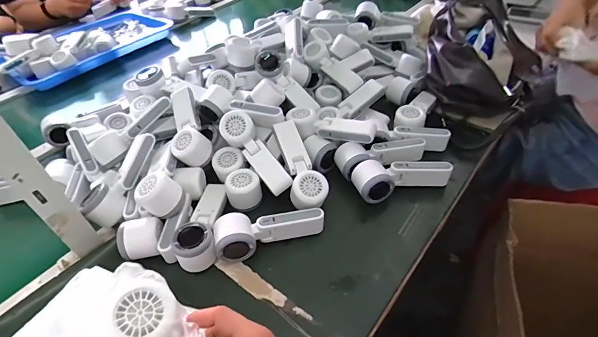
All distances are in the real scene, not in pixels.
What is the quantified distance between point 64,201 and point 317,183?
36.5 cm

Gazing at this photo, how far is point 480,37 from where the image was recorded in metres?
0.708

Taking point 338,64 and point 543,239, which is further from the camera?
point 543,239

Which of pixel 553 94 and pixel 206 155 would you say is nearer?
pixel 206 155

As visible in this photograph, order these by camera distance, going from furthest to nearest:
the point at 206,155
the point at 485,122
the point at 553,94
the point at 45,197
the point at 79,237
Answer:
the point at 553,94, the point at 485,122, the point at 206,155, the point at 79,237, the point at 45,197

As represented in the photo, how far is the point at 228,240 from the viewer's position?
50.3 centimetres

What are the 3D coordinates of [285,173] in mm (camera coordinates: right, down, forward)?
(-22, 8, 583)

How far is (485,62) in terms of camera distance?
69.1 cm

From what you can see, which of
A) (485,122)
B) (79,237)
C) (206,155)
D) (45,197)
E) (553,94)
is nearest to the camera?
(45,197)

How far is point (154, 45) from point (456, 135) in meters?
0.980

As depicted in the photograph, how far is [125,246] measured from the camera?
50.5 cm

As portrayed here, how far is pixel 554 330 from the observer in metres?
1.029

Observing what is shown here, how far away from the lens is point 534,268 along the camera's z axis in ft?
3.113

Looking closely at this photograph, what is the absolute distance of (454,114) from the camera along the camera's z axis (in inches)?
29.82

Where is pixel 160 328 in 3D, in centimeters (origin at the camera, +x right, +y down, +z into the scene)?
(-11.3, 13.0, 28.5)

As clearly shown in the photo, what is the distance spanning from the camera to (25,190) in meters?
0.441

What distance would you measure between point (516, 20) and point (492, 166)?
1.445ft

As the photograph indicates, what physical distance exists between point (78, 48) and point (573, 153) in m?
1.355

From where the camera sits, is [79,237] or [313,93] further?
[313,93]

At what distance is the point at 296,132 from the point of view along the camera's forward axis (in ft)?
2.027

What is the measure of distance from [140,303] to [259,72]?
1.737 ft

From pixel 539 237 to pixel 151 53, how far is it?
4.078 feet

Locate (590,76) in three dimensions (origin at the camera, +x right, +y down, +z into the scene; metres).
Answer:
(0.555, -0.175, 0.663)
